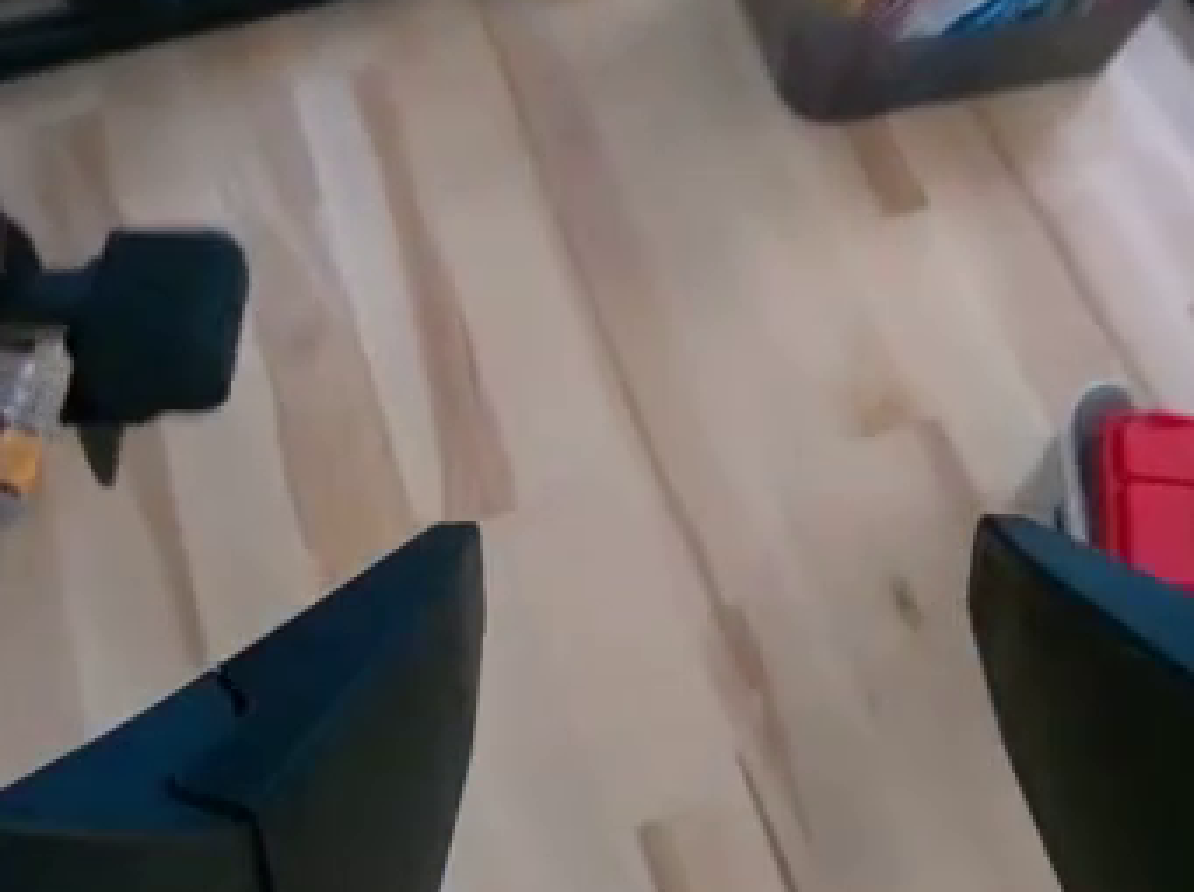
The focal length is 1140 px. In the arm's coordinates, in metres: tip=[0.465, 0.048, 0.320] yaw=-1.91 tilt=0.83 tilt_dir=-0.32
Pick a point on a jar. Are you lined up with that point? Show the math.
Jar: at (5, 404)
Going straight down, the gripper lands at: (695, 861)
Gap right in the image ≈ -0.260 m
Gap up in the image ≈ 0.157 m
Image right, in the arm's axes = (cos(yaw), sin(yaw)) = (cos(-1.91), sin(-1.91)) = (-0.333, -0.943)
Image up, in the arm's axes = (-sin(yaw), cos(yaw)) = (0.943, -0.333)
Move = gap right × image right + gap up × image up = -0.260 × (-0.333, -0.943) + 0.157 × (0.943, -0.333) = (0.235, 0.193) m
Target = tip + move = (0.465, 0.048) + (0.235, 0.193) = (0.700, 0.241) m
Distance to move = √(0.235² + 0.193²) = 0.304 m
Lined up (within 0.02 m)? 0.304 ≥ 0.02, so no
